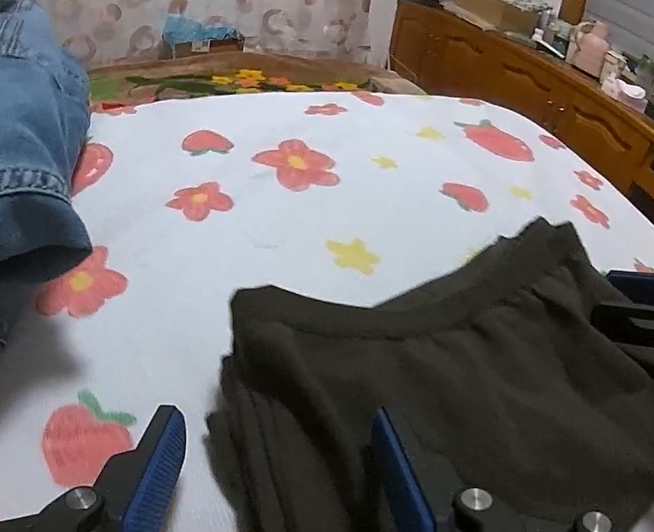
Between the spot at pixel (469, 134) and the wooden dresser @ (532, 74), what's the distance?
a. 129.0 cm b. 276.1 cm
a
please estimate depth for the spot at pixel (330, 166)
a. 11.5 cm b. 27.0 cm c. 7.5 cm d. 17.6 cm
b
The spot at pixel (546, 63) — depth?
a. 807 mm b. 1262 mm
b
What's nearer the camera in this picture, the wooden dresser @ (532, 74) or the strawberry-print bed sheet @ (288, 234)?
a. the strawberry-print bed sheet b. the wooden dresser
a
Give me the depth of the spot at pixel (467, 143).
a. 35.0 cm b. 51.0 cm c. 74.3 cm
a
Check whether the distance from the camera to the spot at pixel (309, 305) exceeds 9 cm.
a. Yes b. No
a
